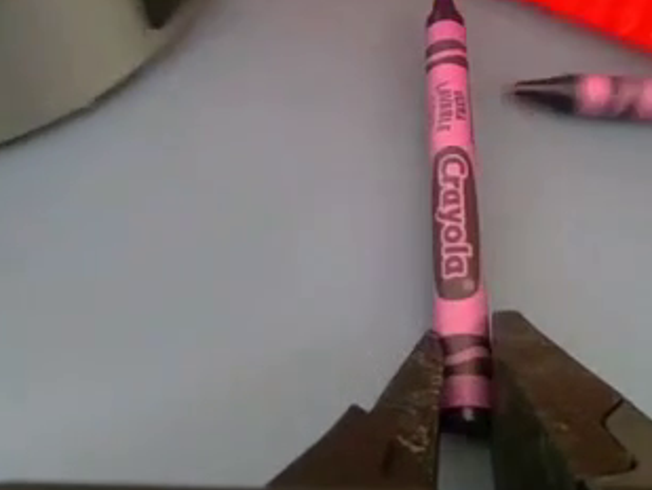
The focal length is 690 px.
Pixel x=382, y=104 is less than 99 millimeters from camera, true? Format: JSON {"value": false}
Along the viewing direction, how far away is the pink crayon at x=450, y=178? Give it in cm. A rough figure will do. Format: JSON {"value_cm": 11}
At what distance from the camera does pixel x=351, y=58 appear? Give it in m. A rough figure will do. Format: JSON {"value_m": 0.14}
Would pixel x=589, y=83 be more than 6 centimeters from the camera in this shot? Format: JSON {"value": true}
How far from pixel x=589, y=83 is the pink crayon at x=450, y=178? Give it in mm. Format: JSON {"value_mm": 40}
